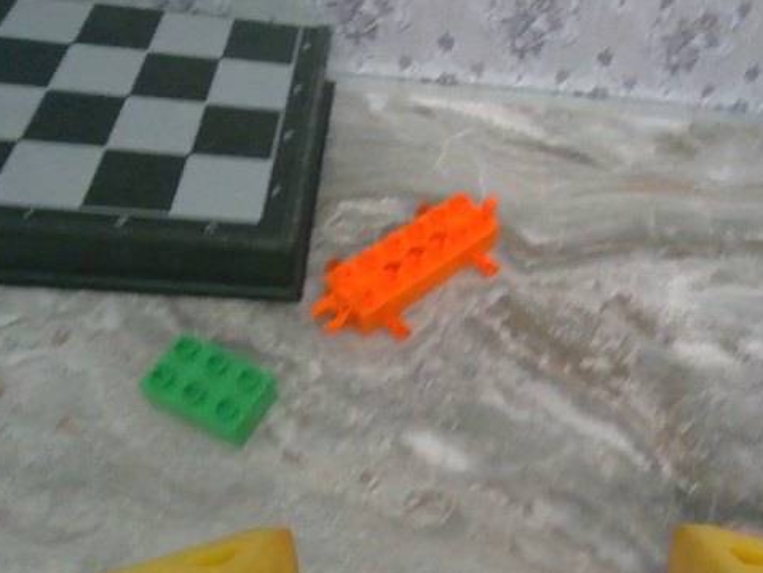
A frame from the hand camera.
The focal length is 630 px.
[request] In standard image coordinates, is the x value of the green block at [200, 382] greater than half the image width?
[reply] No.
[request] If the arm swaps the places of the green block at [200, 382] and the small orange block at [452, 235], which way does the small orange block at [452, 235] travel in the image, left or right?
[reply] Left.
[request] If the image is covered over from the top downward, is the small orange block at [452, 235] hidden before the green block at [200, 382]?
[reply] Yes.
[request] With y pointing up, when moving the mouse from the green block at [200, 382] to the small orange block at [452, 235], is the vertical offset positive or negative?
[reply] Positive.
